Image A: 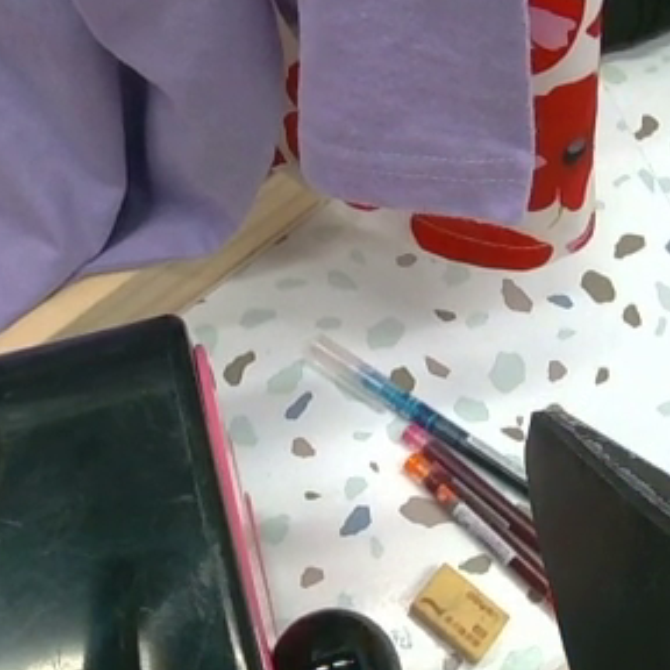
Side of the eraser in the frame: right.
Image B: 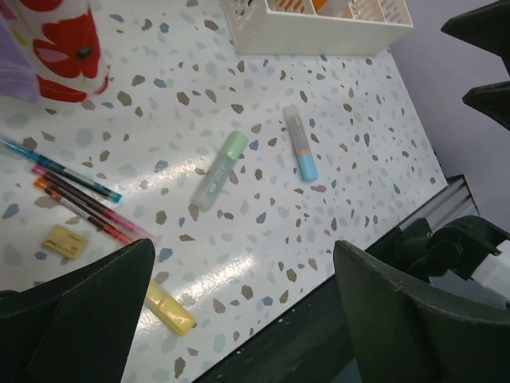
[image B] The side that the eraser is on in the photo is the left.
